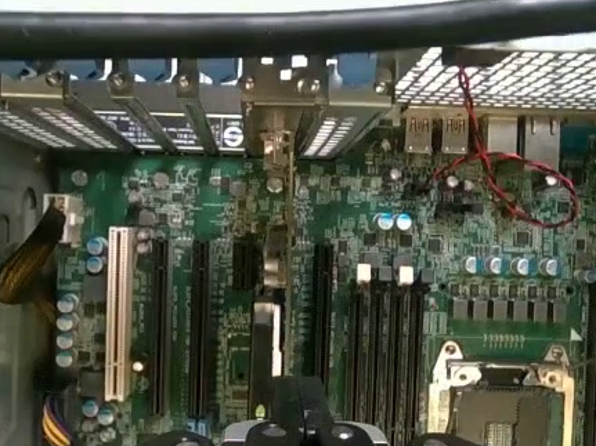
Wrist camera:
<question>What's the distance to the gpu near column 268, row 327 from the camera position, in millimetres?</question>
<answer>206 mm.</answer>
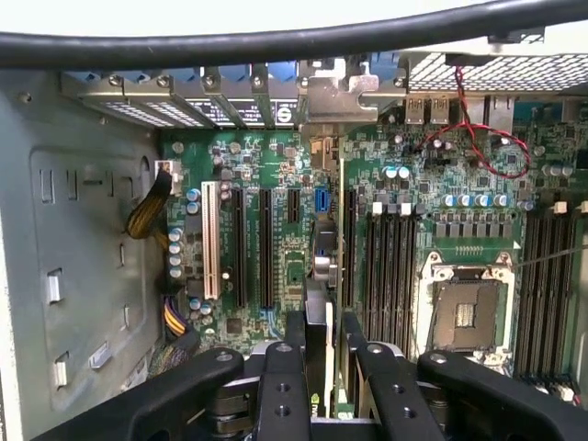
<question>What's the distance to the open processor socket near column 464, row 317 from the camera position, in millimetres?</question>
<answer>284 mm.</answer>
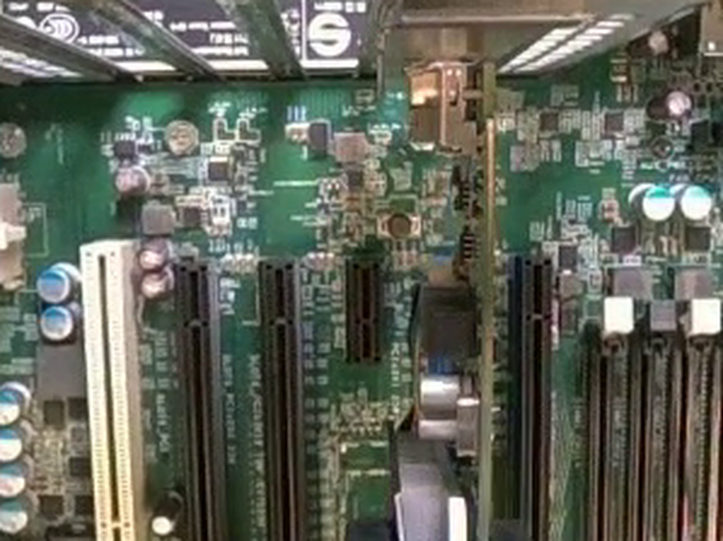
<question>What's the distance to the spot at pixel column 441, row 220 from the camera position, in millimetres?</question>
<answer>235 mm.</answer>
